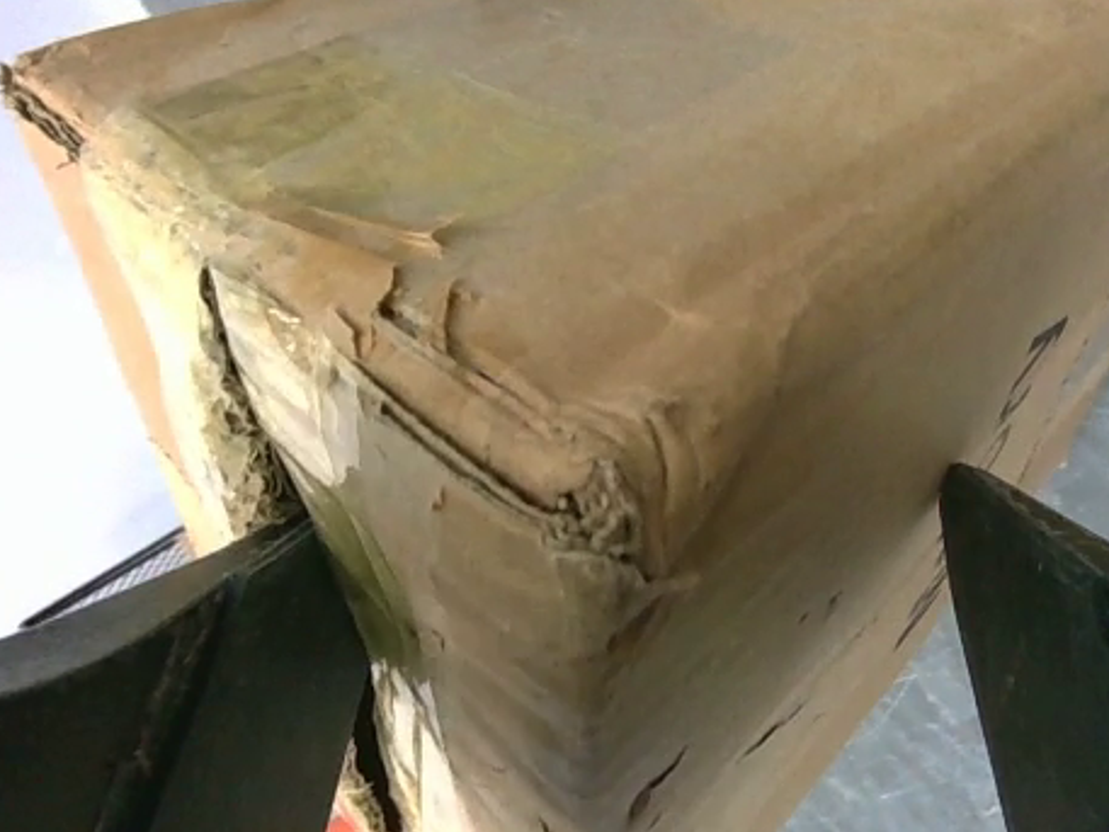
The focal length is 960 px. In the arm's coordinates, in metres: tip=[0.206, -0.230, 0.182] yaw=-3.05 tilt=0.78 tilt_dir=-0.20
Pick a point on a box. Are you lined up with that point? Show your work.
Box: pixel (607, 260)
Going straight down, the gripper lands at: (668, 479)
Error right in the image: about 0.019 m (as if seen from straight overhead; perspective puts the point's pixel left of the landing spot)
Error up in the image: about 0.061 m
Image right, in the arm's axes = (cos(yaw), sin(yaw)) = (cos(-3.05), sin(-3.05)) = (-0.996, -0.091)
Image up, in the arm's axes = (-sin(yaw), cos(yaw)) = (0.091, -0.996)
Move = error right * image right + error up * image up = 0.019 * (-0.996, -0.091) + 0.061 * (0.091, -0.996) = (-0.013, -0.062) m
New position = tip + move = (0.206, -0.230) + (-0.013, -0.062) = (0.193, -0.292) m
Distance to move = sqrt((-0.013)^2 + (-0.062)^2) = 0.063 m
Lined up (within 0.02 m)? 0.063 >= 0.02, so no
